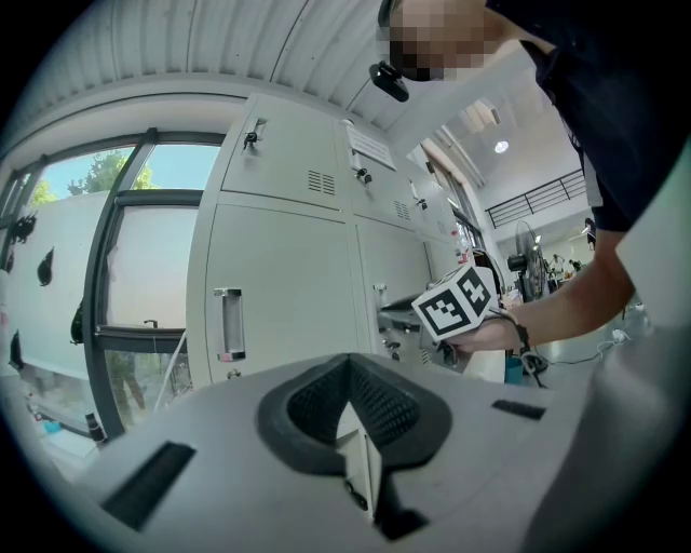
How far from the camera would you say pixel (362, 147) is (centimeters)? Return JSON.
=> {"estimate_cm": 48.6}
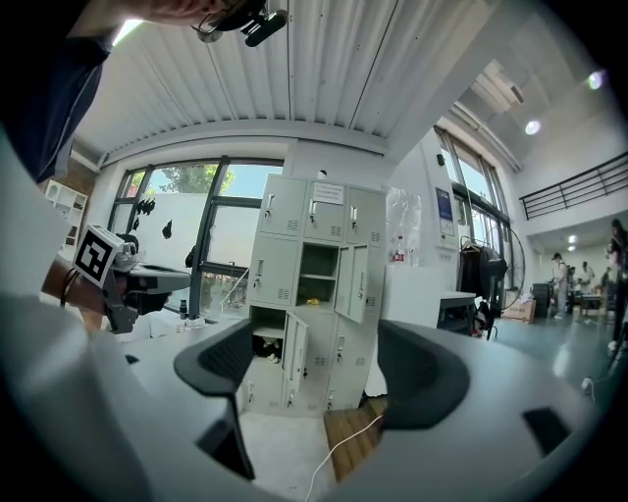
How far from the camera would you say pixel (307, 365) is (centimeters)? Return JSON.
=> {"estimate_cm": 84.7}
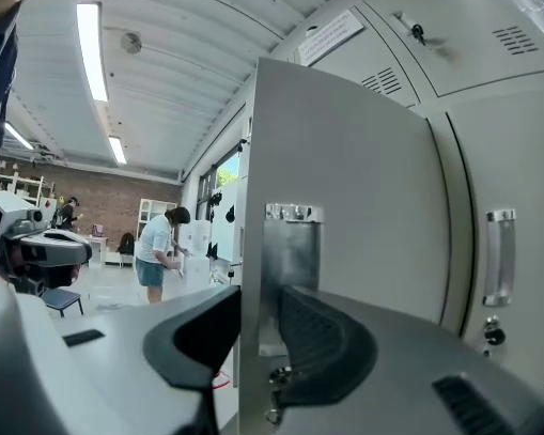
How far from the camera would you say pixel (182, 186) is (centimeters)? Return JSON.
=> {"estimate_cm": 421.9}
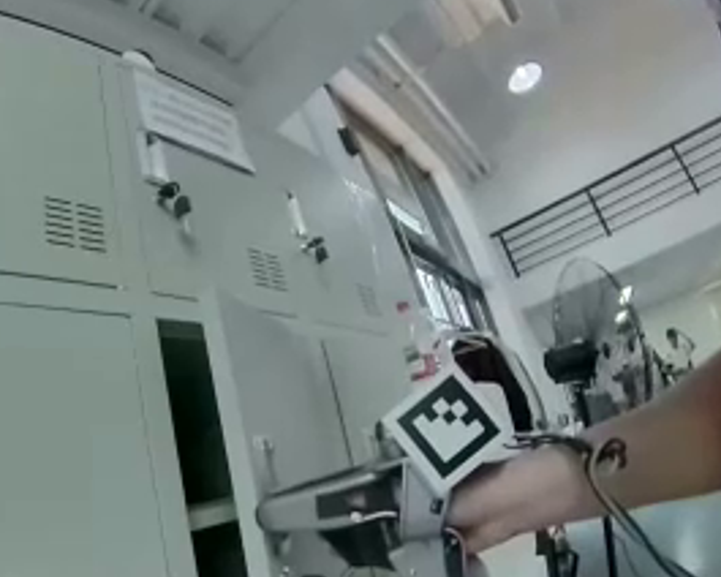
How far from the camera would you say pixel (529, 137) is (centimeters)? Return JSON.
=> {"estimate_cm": 677.1}
